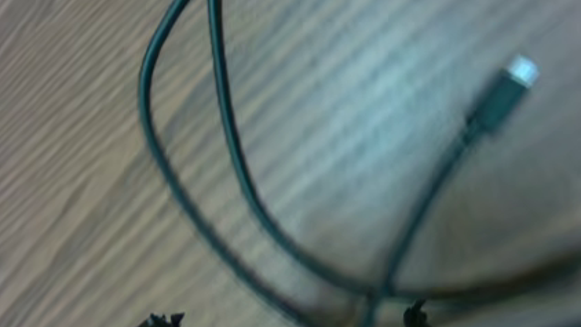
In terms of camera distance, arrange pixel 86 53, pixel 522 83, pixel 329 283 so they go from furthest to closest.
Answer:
pixel 86 53 > pixel 329 283 > pixel 522 83

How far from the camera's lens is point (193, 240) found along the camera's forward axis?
19.5 centimetres

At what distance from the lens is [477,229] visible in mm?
159

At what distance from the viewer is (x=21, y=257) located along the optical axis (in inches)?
8.95

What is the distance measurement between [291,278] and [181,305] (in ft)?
0.178

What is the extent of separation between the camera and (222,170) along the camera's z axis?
0.191 metres

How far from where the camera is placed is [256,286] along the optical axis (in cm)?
18.5

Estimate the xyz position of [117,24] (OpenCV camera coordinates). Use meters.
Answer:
(-0.080, -0.064, 0.209)

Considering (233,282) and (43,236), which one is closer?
(233,282)

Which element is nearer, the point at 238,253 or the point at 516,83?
the point at 516,83

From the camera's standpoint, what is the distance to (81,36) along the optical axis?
0.708 ft

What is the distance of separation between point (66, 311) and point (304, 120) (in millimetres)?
151

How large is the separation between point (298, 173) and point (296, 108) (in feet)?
0.085

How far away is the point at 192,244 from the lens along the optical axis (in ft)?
0.641

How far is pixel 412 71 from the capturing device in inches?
6.57

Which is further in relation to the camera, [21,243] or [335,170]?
[21,243]

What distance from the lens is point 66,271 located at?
0.715 ft

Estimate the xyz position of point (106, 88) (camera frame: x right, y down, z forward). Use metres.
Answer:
(-0.086, -0.035, 0.211)

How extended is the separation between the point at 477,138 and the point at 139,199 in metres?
0.145

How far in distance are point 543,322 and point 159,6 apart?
20.0 cm

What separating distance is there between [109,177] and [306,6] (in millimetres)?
118

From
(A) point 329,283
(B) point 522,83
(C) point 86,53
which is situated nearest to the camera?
(B) point 522,83

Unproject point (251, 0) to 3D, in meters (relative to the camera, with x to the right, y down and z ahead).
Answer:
(-0.016, -0.067, 0.188)
